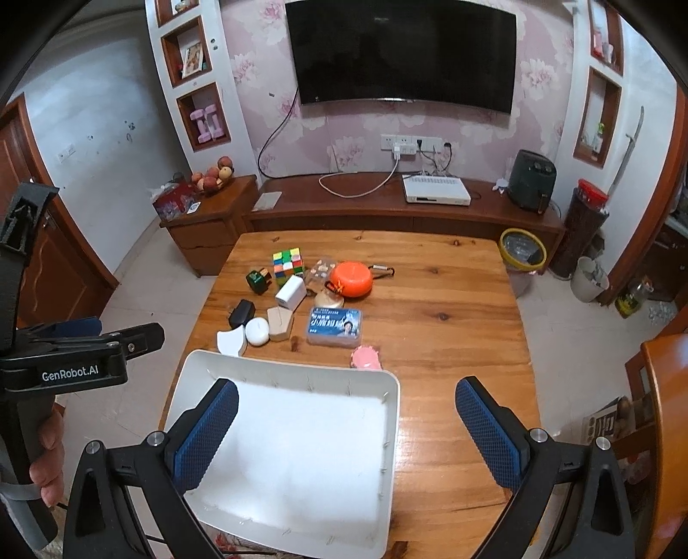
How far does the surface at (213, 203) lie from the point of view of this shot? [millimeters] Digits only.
1149
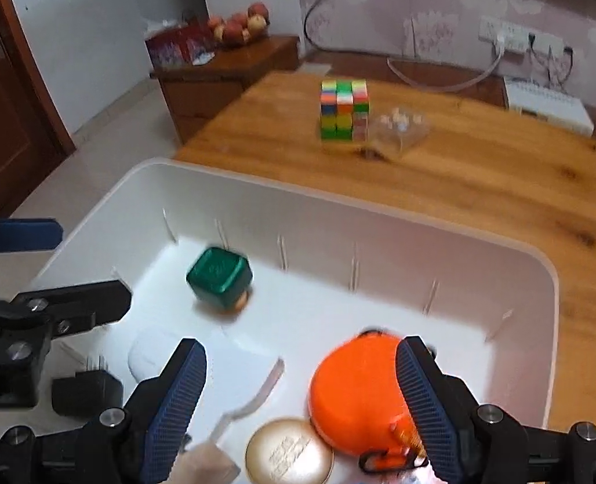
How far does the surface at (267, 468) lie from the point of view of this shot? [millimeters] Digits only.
176
